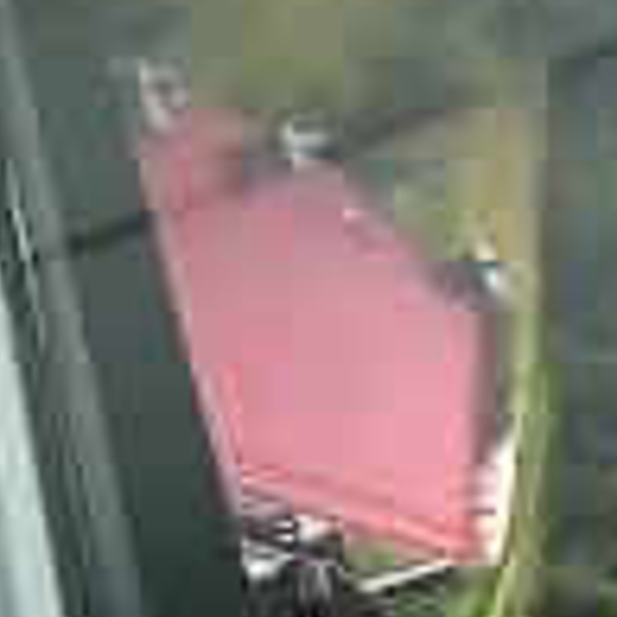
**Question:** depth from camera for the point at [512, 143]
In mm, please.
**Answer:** 572 mm

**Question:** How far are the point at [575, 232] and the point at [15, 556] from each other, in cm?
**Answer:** 23.0 cm

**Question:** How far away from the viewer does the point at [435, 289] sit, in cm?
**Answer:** 53.4 cm

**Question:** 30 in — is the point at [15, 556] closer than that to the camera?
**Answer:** Yes

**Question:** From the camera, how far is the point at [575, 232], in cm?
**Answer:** 53.6 cm

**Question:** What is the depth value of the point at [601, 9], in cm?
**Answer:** 60.7 cm

